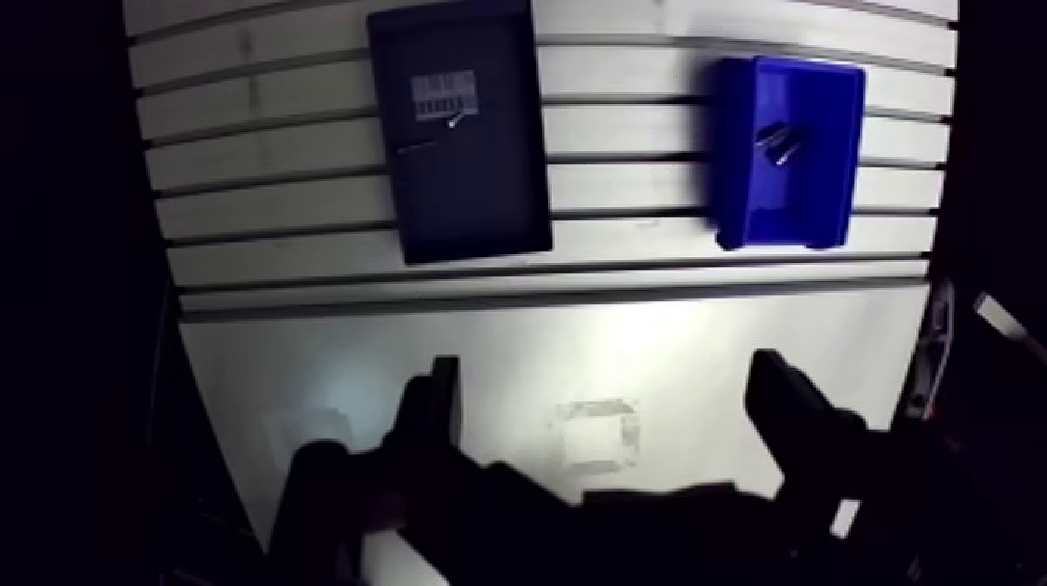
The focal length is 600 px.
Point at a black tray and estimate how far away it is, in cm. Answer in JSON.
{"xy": [452, 49], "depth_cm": 44.5}
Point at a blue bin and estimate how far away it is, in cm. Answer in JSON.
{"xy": [779, 201], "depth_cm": 50.3}
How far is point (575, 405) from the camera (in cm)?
58.3
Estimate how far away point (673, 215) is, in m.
0.513
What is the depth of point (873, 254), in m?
0.530
